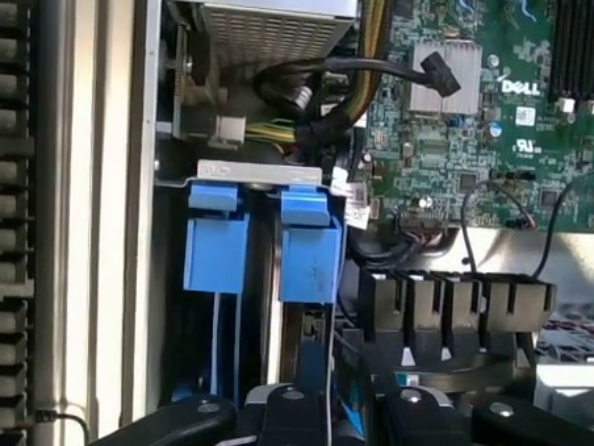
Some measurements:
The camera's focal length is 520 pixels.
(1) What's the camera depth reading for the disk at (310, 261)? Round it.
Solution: 0.19 metres, roughly.
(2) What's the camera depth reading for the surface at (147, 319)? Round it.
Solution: 0.18 metres, roughly.
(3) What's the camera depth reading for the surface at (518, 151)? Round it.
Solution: 0.34 metres, roughly.
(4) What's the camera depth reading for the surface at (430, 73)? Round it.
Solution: 0.25 metres, roughly.
